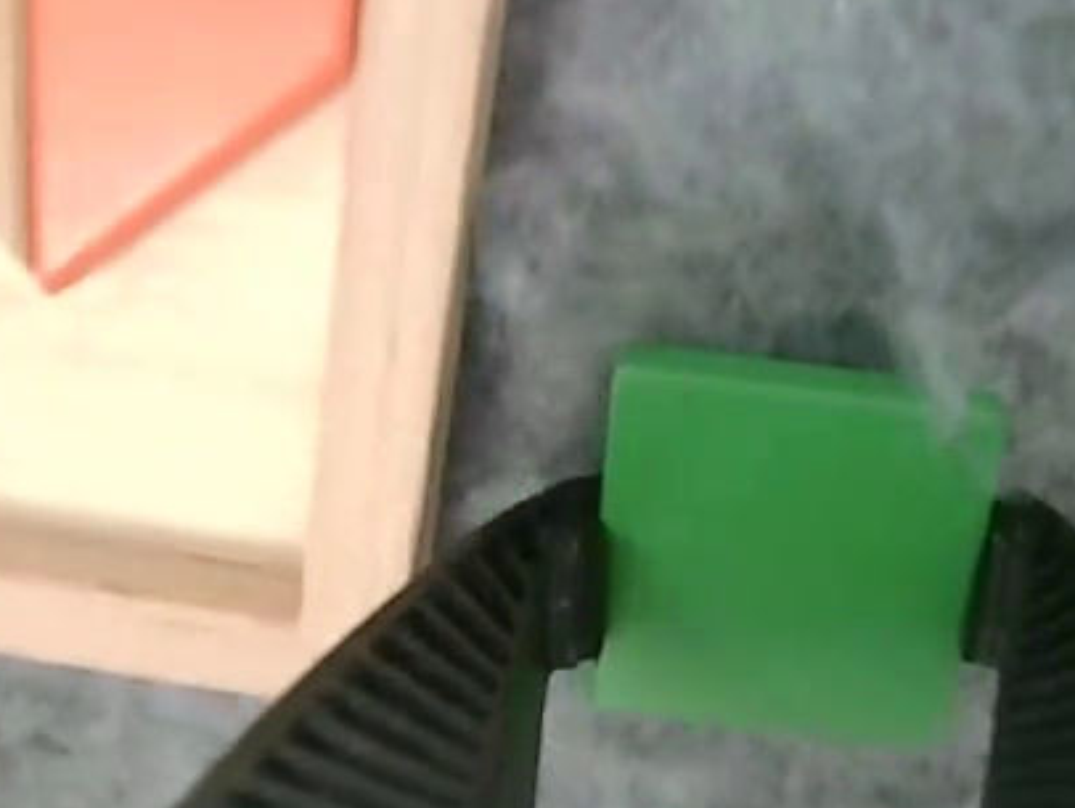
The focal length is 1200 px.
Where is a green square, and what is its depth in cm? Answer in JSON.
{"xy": [793, 515], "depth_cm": 11.4}
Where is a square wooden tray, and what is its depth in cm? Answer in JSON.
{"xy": [157, 470], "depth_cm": 12.4}
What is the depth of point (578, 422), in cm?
12.2
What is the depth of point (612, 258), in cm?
11.6
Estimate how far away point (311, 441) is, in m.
0.123
